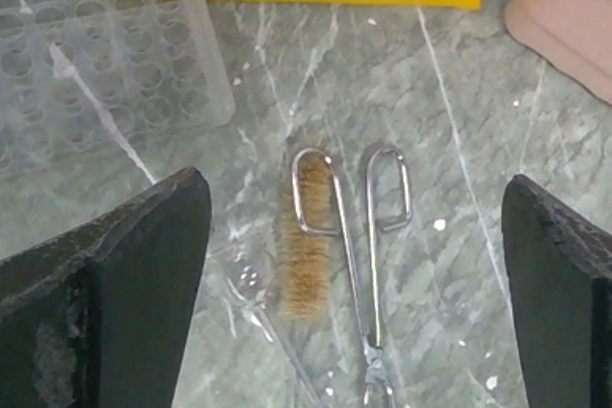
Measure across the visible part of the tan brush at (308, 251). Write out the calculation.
Actual size ≈ 9.4 cm
Edges: (308, 151), (308, 321)
Apparent size = 321 − 151 = 170 px
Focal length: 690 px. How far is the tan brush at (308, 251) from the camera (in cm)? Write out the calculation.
Distance from the camera = focal length × actual size ÷ apparent size = 690 × 9.4 ÷ 170 = 38.2 cm
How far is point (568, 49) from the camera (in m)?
0.430
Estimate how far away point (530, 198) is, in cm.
12.5
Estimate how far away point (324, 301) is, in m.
0.374
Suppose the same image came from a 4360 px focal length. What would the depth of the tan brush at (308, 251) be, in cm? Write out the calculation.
Distance from the camera = focal length × actual size ÷ apparent size = 4360 × 9.4 ÷ 170 = 241.1 cm
